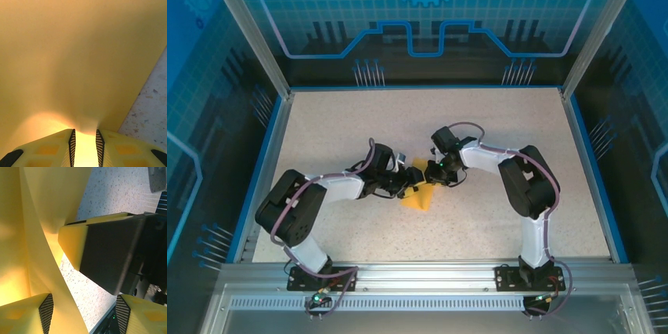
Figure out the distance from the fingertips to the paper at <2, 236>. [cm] 7.0 cm
